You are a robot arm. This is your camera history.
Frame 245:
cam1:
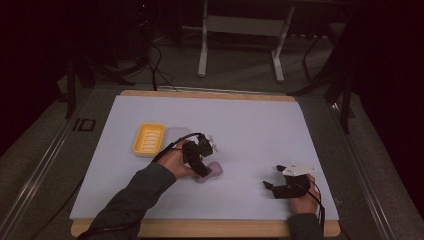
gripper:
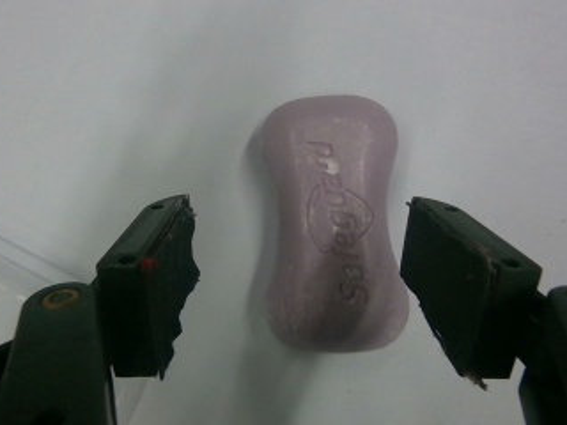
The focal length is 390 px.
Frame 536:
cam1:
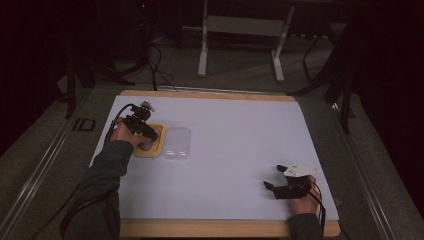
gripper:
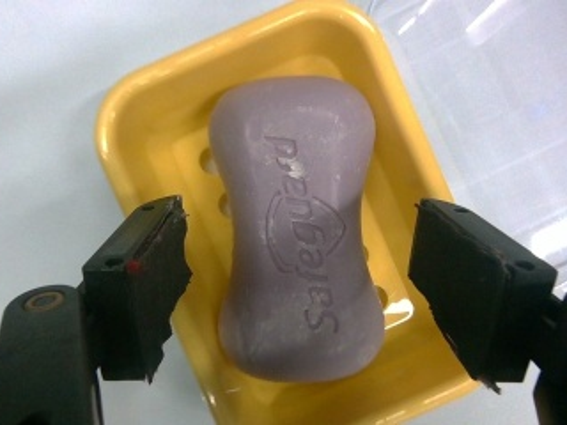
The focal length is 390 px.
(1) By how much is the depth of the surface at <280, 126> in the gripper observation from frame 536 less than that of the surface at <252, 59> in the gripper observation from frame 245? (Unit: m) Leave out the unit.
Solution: 0.06
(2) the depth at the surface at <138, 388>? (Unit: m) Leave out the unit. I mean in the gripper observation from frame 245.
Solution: 0.16
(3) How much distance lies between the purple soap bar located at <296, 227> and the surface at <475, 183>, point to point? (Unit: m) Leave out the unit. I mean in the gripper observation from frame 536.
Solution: 0.08
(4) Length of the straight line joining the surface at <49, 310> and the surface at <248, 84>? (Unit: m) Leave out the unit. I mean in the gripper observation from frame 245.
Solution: 0.13
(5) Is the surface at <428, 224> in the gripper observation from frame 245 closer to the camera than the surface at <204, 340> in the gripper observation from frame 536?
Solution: yes
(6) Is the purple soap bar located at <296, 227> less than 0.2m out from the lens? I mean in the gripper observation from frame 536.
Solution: yes
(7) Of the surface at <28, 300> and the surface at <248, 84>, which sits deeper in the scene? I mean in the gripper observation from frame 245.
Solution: surface at <248, 84>
